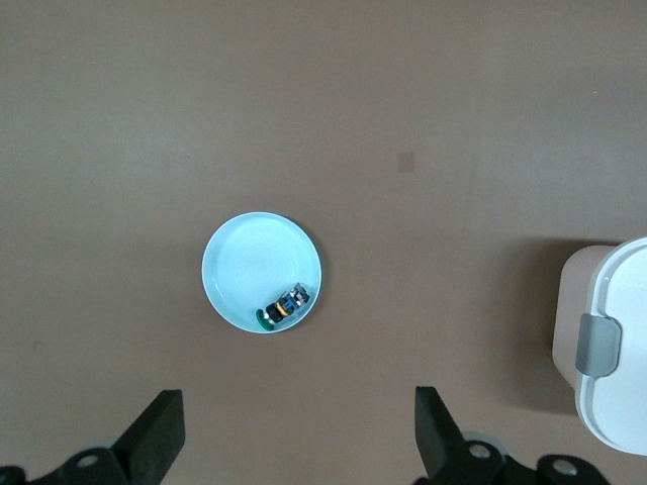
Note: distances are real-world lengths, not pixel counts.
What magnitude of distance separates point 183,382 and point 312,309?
25.2 centimetres

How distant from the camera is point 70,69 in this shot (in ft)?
1.995

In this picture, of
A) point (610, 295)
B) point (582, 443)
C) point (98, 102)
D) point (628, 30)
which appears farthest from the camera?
point (98, 102)

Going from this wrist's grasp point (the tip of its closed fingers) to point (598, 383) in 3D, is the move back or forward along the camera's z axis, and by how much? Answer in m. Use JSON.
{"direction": "forward", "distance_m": 0.244}

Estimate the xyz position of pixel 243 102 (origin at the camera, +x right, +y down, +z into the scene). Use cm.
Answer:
(-12.4, -21.4, 57.8)

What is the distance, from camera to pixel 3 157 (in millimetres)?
638

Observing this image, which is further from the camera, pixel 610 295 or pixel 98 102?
pixel 98 102

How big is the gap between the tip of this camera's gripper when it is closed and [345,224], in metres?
0.426

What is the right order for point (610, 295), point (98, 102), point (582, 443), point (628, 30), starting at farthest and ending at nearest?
point (98, 102) → point (582, 443) → point (628, 30) → point (610, 295)

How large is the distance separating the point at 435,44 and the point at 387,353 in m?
0.445

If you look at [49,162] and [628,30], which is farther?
[49,162]

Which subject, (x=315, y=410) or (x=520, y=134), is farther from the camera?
(x=315, y=410)

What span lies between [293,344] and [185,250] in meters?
0.225

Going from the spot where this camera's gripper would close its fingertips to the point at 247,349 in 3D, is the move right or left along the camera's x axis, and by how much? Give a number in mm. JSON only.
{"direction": "left", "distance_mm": 115}

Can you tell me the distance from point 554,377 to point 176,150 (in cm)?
65.5

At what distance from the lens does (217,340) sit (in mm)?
624

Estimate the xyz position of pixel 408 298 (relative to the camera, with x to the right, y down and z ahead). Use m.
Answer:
(0.121, 0.076, 0.577)

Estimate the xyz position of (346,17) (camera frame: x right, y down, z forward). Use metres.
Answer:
(0.027, -0.322, 0.546)

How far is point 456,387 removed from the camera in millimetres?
582

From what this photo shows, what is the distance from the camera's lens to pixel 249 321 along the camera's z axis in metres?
0.600

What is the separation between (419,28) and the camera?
0.535 metres

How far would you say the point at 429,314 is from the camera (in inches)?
22.67

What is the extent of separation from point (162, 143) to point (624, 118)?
2.143ft

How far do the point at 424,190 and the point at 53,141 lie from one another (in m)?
0.589

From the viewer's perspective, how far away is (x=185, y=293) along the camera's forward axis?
24.51 inches

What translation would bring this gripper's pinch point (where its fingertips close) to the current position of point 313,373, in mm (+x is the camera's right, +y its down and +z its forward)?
(-10, 134, 444)

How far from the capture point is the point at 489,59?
52.8 centimetres
